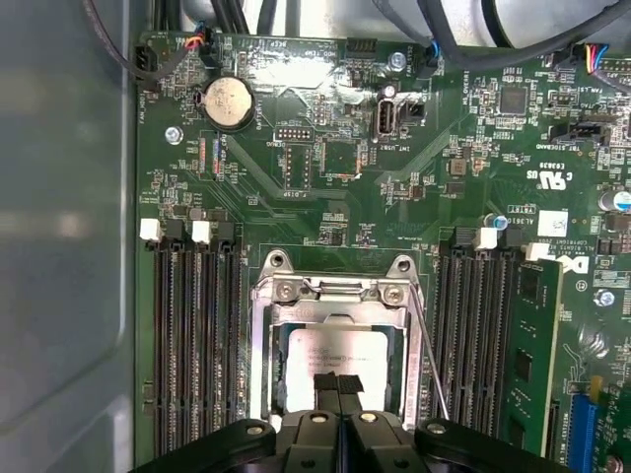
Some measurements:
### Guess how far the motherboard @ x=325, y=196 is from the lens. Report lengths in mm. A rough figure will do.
Around 173 millimeters.

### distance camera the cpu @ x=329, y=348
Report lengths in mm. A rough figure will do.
Around 170 millimeters.

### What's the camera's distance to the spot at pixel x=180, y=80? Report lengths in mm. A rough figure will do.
Around 168 millimeters.

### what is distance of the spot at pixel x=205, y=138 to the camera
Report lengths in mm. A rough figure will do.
Around 170 millimeters.

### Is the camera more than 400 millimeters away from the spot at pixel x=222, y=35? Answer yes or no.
No.

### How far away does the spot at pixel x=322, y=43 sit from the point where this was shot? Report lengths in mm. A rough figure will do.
Around 168 millimeters.

